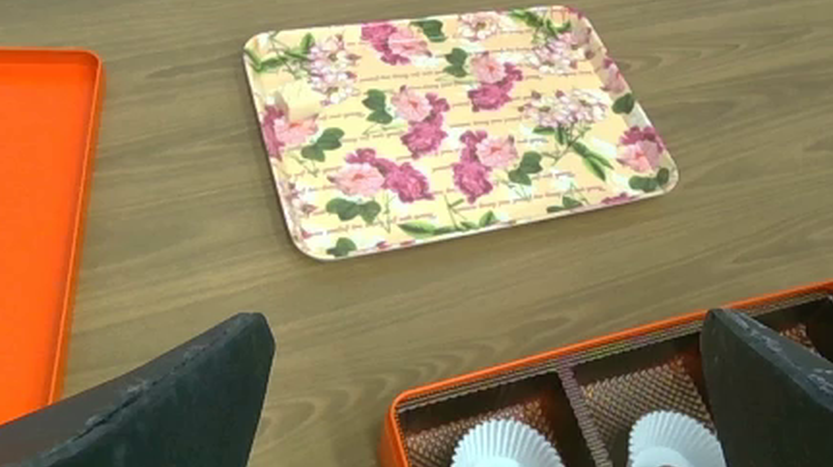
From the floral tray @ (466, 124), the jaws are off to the right as seen in the photo.
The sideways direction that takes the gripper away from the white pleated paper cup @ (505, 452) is left.
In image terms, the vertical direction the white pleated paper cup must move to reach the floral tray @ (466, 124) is up.
